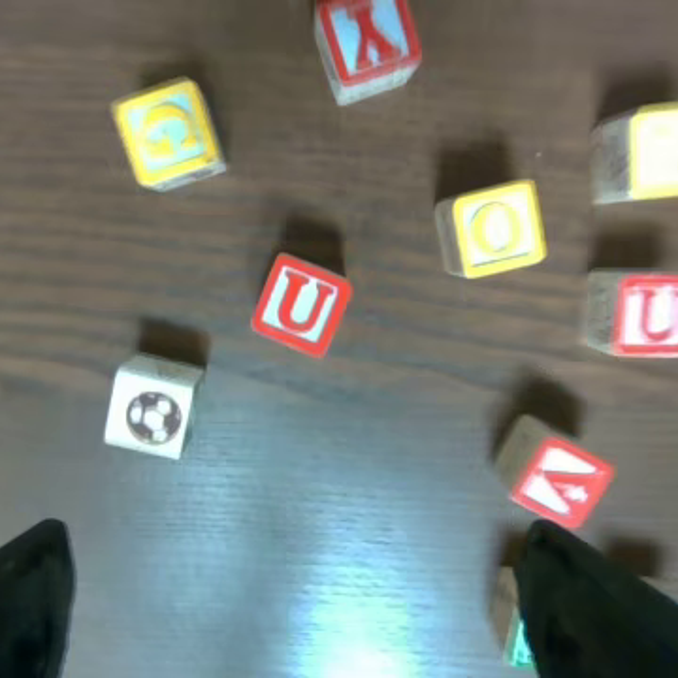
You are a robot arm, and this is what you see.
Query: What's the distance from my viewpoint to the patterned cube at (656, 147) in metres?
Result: Roughly 0.214 meters from the viewpoint.
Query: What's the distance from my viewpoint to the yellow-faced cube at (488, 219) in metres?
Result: Roughly 0.221 meters from the viewpoint.
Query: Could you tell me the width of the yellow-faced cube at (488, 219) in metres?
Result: 0.038 meters, roughly.
